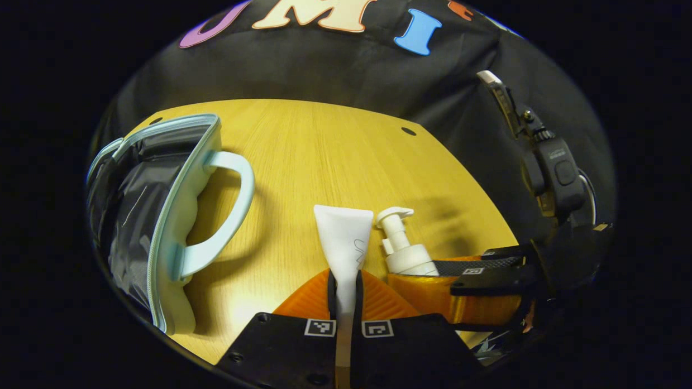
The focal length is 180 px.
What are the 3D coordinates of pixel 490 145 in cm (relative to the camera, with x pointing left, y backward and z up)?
(-65.5, -58.9, 26.0)

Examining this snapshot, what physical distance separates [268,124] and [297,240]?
0.319 m

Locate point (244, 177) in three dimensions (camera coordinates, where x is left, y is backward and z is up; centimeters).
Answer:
(9.2, -14.3, 1.8)

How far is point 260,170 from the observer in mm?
245

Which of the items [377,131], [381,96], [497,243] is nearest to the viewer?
[497,243]

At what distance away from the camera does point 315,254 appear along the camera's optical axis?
0.178 m

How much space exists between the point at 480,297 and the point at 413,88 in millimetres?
732

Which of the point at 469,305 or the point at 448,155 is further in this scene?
the point at 448,155

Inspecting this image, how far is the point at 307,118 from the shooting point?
419 mm

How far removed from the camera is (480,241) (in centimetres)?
25.3

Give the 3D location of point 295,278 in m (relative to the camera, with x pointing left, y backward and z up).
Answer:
(0.050, -0.152, -0.093)

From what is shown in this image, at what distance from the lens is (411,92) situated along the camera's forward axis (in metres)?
0.551

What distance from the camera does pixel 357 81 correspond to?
20.21 inches

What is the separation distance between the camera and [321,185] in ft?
0.839

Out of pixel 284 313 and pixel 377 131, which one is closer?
pixel 284 313

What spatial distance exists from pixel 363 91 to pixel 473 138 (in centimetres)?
50.7

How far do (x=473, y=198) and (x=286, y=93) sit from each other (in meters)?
0.667

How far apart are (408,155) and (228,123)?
17.60 inches

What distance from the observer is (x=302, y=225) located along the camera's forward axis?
0.656ft

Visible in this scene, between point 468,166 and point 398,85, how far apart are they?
1.681 feet

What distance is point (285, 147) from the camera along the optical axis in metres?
0.303

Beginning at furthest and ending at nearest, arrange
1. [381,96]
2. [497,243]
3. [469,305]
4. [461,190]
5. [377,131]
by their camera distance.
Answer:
[381,96], [377,131], [461,190], [497,243], [469,305]

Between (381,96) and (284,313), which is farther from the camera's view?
(381,96)
